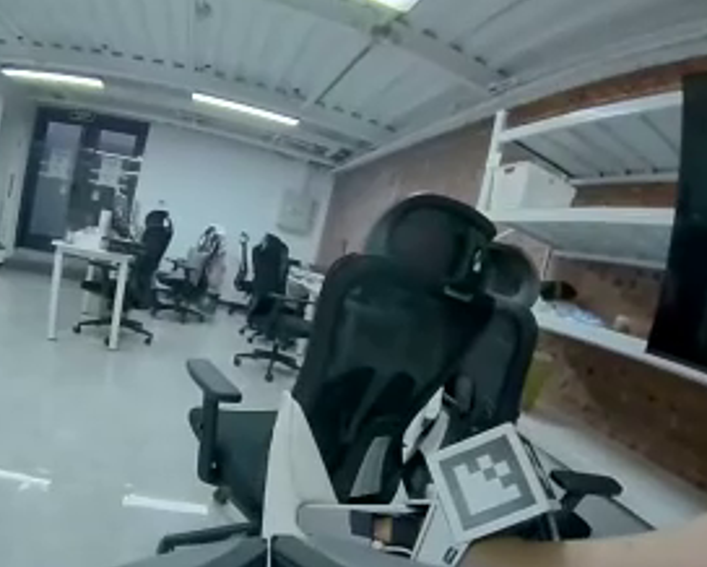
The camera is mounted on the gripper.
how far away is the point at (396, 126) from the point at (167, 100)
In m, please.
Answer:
2.793 m.
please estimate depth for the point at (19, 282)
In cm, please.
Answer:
378.0 cm.
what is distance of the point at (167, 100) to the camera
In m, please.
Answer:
4.386 m.
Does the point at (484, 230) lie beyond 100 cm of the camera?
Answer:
No.
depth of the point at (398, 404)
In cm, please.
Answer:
92.1 cm.
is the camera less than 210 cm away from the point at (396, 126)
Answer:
No.
